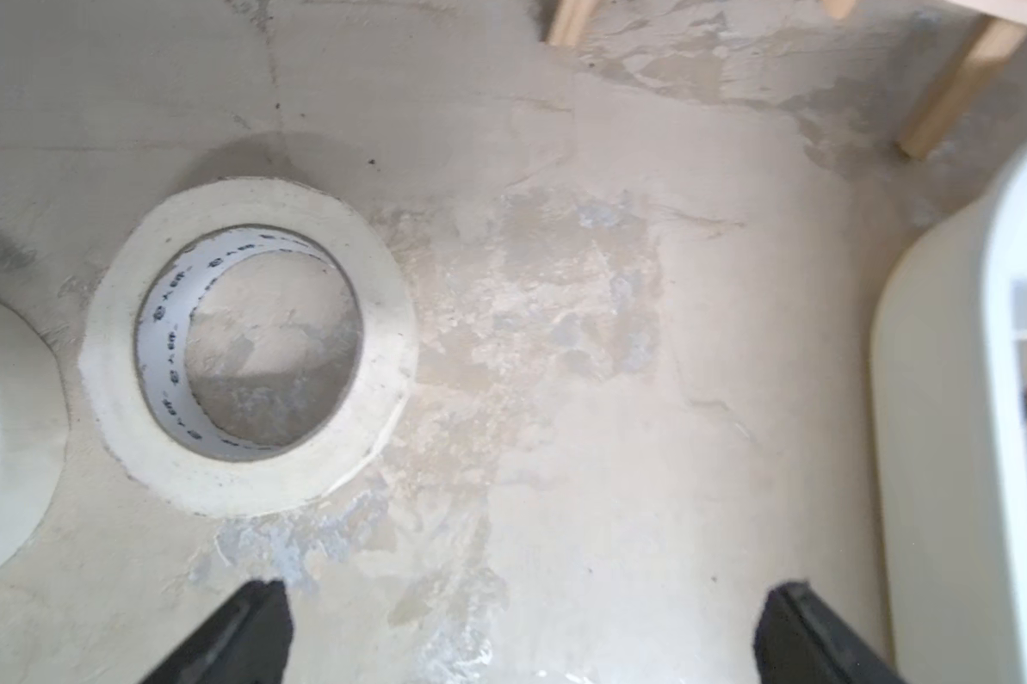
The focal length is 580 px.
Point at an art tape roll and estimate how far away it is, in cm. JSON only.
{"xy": [232, 221], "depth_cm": 21.3}
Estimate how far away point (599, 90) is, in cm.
27.3
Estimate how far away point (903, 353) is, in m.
0.224
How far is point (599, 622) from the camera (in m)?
0.235
